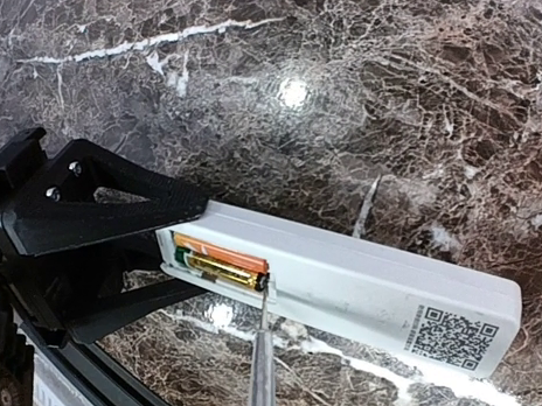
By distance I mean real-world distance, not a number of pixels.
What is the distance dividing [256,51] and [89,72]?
0.461 ft

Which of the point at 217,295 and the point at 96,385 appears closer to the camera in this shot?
the point at 217,295

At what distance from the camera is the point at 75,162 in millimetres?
163

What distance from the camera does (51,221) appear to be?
136 mm

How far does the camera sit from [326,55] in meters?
0.184

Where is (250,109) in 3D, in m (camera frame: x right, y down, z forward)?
(-0.010, -0.049, 0.203)

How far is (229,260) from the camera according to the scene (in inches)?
6.08

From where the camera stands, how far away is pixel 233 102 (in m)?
0.208

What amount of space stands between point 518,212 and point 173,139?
183 millimetres

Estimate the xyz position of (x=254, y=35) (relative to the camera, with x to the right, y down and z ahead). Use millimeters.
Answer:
(-9, -90, 202)

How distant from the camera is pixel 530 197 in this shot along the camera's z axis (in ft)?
0.473

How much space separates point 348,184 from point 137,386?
0.197m

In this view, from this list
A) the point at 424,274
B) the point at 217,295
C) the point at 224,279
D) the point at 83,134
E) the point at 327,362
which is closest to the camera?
the point at 424,274

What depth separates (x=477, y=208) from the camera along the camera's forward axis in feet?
0.508

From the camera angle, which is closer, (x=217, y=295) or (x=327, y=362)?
(x=327, y=362)

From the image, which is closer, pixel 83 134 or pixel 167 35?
pixel 167 35

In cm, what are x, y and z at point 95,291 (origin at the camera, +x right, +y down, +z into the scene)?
(-8.6, 4.2, 17.9)

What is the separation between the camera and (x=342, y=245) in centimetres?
13.7

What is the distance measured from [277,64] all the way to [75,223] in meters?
0.123

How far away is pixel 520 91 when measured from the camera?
0.145m

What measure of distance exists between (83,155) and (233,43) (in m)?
0.100

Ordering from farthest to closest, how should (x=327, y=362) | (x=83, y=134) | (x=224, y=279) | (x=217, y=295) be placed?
(x=83, y=134), (x=217, y=295), (x=327, y=362), (x=224, y=279)

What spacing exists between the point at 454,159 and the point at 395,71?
4.7 cm
